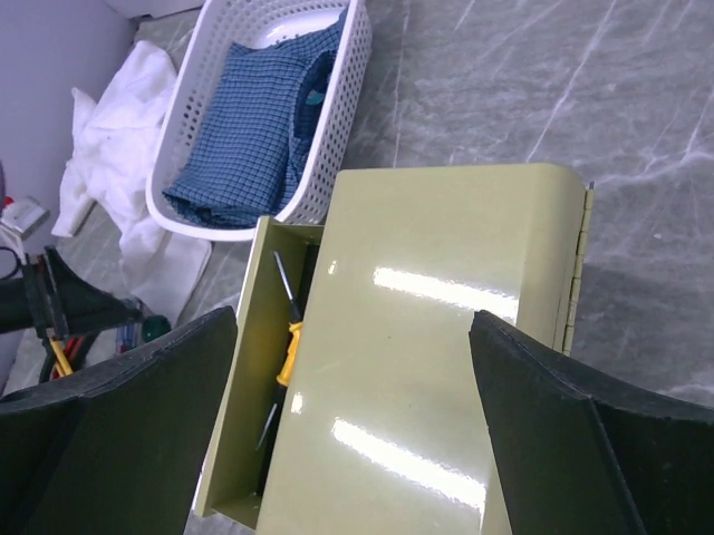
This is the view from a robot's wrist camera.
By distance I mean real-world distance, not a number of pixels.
The distance separating the spot at 182,268 and the spot at 152,138 is roughly 0.176 m.
From where the picture was taken, the spot at 450,120 is about 0.471 m away.
Looking at the spot at 34,346 and the spot at 126,425, what sits nearer the lens is the spot at 126,425.
By my estimate, the spot at 277,117 is 0.512 m from the camera.
